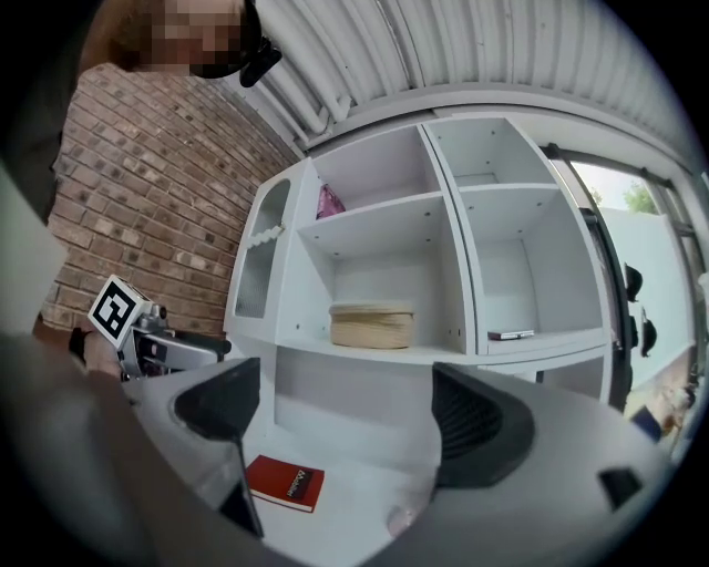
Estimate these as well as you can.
Question: Need the closer of point [289, 157] and point [437, 319] to the camera.
Answer: Point [437, 319].

Question: Please compare the pink pack at pixel [329, 203] and point [316, 232] and say which is nearer to the camera.
Answer: Point [316, 232].

Question: What's farther from the viewpoint: point [474, 154] or point [306, 380]?
Answer: Point [306, 380].

Question: Does the camera see point [363, 354] from a shorter distance than point [246, 306]? (yes/no)
Answer: Yes.

Question: Determine the distance from point [246, 306] to the pink pack at pixel [329, 203]. Answer in centimetres.
Answer: 46.3 cm.

Question: Roughly how far is point [306, 380] from point [437, 319] in the actual scene, in centimetres?
Answer: 59.9 cm.

